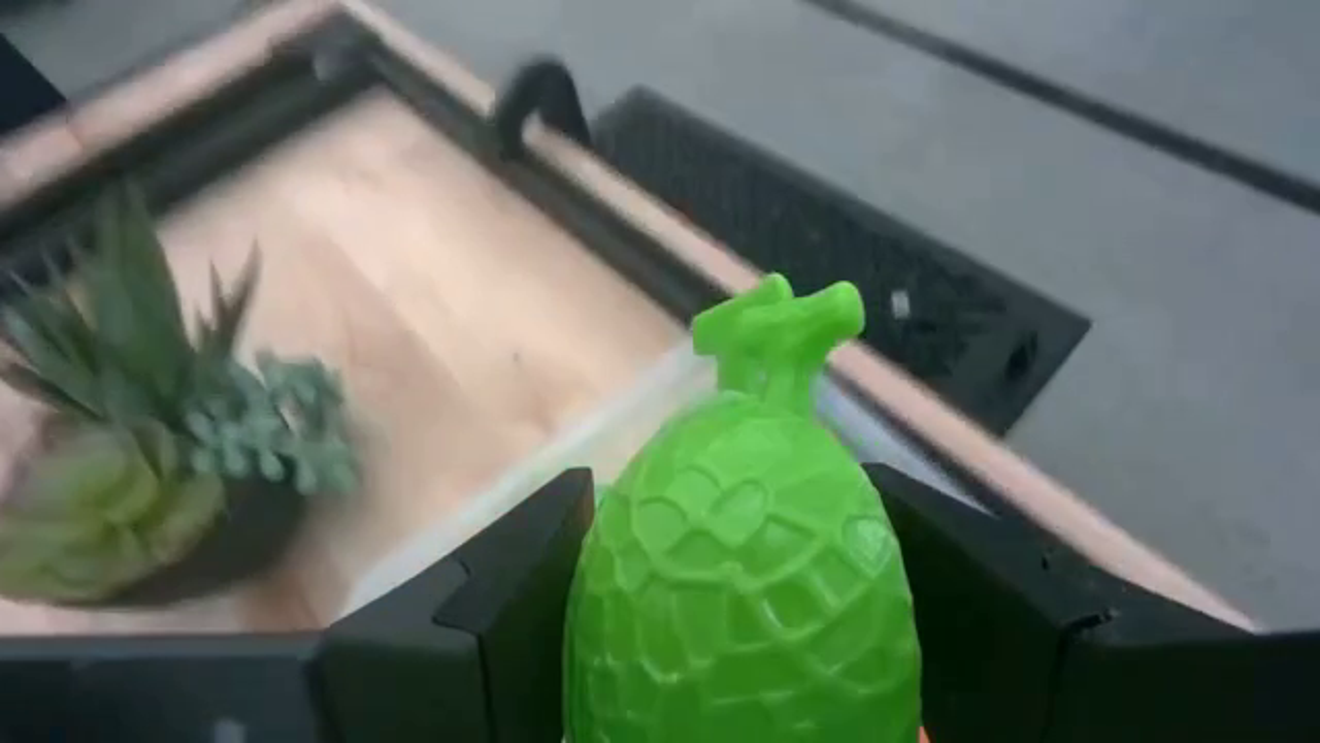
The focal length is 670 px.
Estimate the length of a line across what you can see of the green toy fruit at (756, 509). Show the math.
Real span ≈ 3.4 cm
Edges: (601, 509), (881, 509)
Apparent span = 881 − 601 = 280 px
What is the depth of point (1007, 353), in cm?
58.4
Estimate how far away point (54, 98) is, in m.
0.680
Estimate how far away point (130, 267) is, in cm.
23.0
